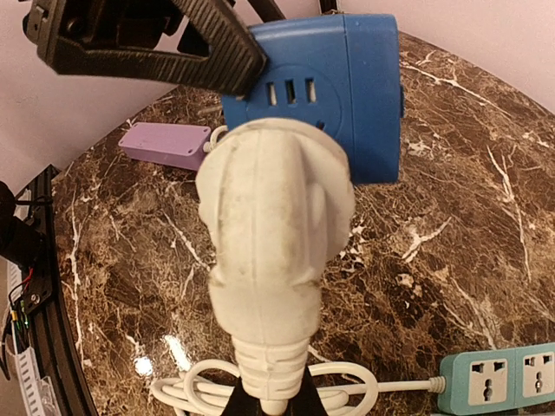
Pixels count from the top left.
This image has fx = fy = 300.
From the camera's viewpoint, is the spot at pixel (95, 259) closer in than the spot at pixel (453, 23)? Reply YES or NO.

YES.

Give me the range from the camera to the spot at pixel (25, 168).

~466 millimeters.

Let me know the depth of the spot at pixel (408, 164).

~302 millimeters.

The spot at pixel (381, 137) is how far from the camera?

~85 millimeters.

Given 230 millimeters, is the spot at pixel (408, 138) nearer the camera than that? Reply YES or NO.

NO.

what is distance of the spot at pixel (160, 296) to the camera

~283 millimeters.

